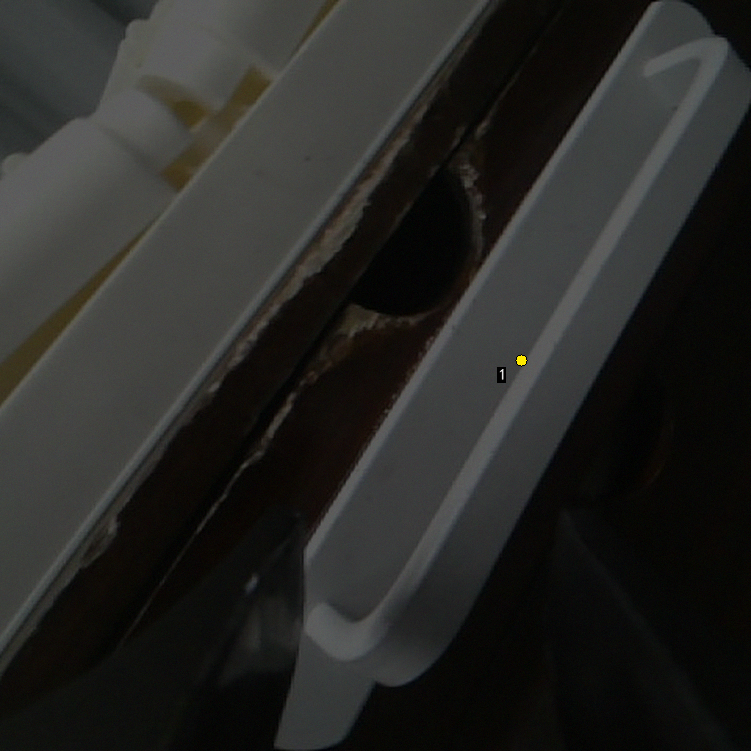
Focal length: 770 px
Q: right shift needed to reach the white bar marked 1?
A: Yes
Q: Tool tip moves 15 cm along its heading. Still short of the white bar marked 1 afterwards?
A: No
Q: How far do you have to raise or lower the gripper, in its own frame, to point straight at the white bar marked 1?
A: 0.7 cm up
